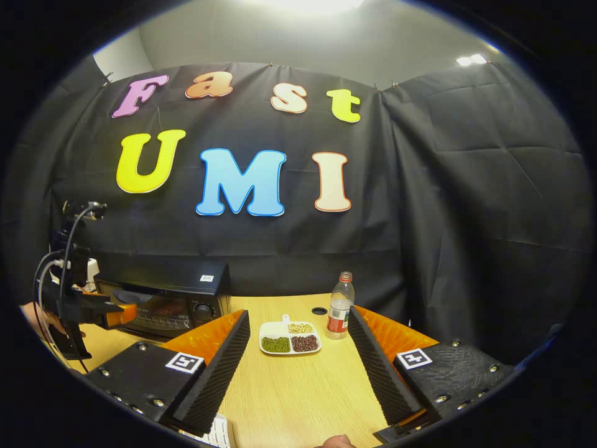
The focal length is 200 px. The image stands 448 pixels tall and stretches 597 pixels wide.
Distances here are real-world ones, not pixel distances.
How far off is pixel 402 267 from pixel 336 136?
0.746 meters

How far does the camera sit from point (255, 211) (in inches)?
28.60

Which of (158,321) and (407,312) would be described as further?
(407,312)

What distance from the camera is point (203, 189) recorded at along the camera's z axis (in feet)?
2.228

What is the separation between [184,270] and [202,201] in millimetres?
343

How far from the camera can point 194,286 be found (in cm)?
35.6

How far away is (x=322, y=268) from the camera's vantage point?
0.783m

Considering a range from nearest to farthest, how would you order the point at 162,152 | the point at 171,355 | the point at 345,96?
the point at 171,355 < the point at 162,152 < the point at 345,96

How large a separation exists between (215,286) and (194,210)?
0.420 meters

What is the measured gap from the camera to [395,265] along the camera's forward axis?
84.8 centimetres

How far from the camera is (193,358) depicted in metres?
0.062

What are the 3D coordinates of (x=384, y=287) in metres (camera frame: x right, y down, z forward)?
(0.395, 0.327, 0.819)

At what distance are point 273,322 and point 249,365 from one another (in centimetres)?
17.8

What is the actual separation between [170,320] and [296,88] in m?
1.114

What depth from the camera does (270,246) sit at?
29.30 inches

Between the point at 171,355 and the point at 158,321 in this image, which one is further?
the point at 158,321

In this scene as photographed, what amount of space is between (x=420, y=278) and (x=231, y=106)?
1.136 m

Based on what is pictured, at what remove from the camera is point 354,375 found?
0.931ft

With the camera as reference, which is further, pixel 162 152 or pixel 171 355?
pixel 162 152

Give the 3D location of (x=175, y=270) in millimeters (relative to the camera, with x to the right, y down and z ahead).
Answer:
(-313, 132, 426)

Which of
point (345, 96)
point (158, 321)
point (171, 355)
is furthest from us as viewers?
point (345, 96)

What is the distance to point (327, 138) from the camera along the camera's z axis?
802 millimetres

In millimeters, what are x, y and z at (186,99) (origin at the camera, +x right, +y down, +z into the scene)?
(-498, -643, 626)
